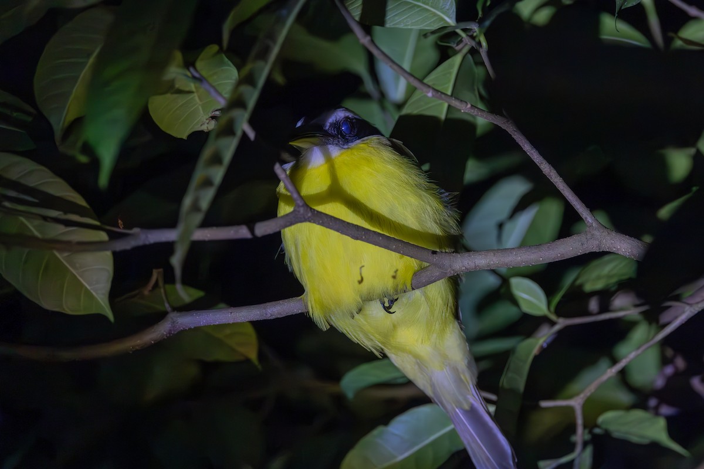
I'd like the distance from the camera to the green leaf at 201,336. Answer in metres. 0.253 metres.
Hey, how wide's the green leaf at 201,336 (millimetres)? 28 millimetres.
